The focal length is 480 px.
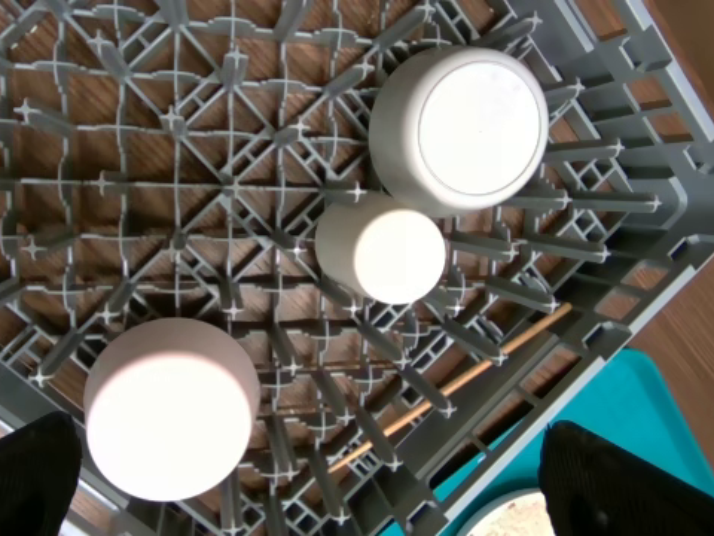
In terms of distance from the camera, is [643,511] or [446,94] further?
[446,94]

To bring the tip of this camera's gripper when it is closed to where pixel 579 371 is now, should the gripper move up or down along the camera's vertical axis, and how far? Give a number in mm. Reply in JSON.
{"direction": "down", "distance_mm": 41}

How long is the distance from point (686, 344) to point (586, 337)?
0.211 metres

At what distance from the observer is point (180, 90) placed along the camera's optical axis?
1.097ft

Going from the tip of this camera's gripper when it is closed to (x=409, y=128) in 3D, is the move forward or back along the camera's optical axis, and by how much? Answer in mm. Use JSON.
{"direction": "forward", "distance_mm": 204}

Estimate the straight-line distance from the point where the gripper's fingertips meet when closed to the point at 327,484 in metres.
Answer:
0.317

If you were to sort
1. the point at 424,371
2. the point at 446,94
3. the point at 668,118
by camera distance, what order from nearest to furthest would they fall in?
1. the point at 446,94
2. the point at 668,118
3. the point at 424,371

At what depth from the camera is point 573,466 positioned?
0.088 m

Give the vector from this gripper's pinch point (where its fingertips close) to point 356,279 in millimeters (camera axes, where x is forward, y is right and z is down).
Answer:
(198, 9, -27)

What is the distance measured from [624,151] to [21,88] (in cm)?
46.9

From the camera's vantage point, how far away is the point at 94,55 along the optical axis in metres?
0.319

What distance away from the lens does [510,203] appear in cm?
39.6

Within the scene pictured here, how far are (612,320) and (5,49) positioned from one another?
0.470 m

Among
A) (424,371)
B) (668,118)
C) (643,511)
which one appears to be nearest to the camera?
(643,511)

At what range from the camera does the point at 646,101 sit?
384 mm

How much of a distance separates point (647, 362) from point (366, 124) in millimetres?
372

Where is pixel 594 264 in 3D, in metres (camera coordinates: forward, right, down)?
(0.446, 0.208, -0.003)

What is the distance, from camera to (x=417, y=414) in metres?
0.428

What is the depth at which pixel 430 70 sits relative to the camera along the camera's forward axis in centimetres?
29.9

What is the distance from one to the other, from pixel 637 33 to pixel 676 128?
8.3 cm

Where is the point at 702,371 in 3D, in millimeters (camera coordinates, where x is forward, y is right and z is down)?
(534, 359, 108)

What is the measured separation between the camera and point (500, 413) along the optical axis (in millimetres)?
412

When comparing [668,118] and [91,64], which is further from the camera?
[668,118]

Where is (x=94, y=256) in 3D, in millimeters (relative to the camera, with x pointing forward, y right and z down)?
(340, -194, -8)

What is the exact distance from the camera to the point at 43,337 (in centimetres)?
33.5

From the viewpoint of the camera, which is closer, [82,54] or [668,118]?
[82,54]
